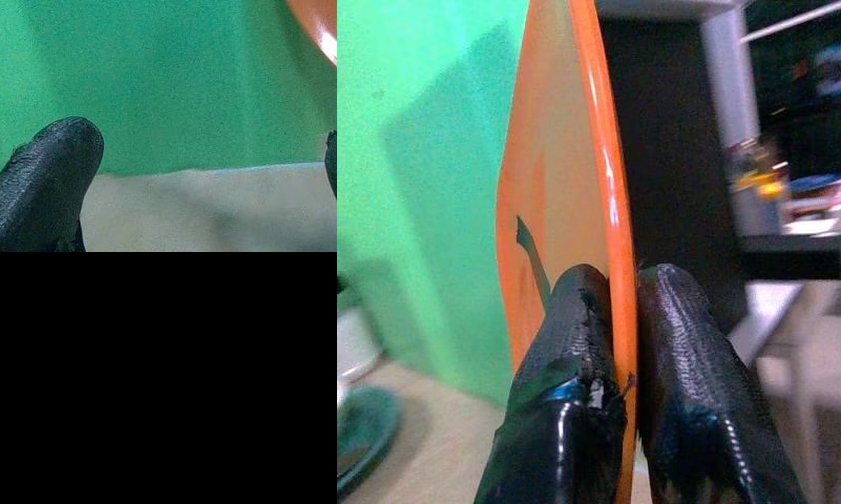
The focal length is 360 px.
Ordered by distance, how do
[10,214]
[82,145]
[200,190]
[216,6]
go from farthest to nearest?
[200,190], [216,6], [82,145], [10,214]

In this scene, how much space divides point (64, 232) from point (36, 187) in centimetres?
1.5

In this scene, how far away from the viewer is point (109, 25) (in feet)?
0.94

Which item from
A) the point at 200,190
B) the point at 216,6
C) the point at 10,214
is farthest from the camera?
the point at 200,190

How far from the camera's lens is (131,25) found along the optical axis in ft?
0.93

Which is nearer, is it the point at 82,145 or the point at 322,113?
the point at 82,145

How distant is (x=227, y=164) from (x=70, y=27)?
18.3cm

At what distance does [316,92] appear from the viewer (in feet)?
0.96

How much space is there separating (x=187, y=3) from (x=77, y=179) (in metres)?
0.22

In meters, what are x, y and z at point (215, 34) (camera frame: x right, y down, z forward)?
(0.037, -0.072, 0.279)

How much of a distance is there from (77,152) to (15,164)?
1.6 centimetres

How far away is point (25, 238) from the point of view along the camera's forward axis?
0.06 m

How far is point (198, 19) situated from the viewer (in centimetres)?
27.5

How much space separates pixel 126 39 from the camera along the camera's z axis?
29.0 centimetres

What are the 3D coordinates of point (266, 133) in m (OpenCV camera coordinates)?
(0.087, 0.007, 0.318)

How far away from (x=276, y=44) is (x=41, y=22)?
18.9 centimetres

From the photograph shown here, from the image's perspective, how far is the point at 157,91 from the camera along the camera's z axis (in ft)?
1.02

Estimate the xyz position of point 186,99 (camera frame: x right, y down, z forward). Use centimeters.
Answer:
(1.6, -2.3, 31.0)

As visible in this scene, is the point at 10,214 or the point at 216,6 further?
the point at 216,6

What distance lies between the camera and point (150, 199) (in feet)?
1.11

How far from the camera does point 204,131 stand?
32.3 centimetres

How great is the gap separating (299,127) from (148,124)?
0.13 meters
